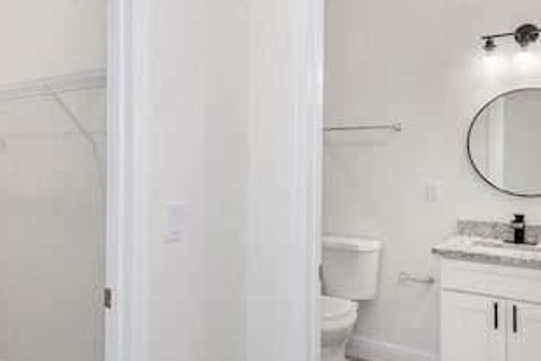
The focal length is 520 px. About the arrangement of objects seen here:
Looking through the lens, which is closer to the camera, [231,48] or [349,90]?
[231,48]

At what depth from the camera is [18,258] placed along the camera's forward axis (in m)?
2.79

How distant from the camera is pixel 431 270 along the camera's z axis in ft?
10.8

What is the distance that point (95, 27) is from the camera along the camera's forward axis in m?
2.38

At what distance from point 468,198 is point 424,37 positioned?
1001 mm

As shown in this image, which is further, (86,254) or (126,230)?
(86,254)

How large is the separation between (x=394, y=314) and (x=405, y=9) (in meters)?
1.91

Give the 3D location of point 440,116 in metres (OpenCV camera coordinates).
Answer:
(1.00, -0.39, 3.24)

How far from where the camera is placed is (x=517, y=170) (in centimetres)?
304

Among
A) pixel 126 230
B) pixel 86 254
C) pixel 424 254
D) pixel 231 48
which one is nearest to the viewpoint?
pixel 126 230

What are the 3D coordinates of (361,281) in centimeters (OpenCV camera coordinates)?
(55, 62, 335)

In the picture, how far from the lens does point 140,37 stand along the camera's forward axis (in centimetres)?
146

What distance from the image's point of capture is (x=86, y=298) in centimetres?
246

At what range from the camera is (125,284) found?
1.48m

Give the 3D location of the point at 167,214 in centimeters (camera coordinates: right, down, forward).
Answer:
(-32, 10, 158)

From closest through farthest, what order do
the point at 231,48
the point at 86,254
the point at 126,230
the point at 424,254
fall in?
the point at 126,230
the point at 231,48
the point at 86,254
the point at 424,254

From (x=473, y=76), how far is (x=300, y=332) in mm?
2032

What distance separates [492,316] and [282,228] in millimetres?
1371

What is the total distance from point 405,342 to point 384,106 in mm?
1482

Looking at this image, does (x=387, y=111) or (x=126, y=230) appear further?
(x=387, y=111)

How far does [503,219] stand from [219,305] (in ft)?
6.37

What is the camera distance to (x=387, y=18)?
3392 mm

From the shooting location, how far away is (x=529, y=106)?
301cm
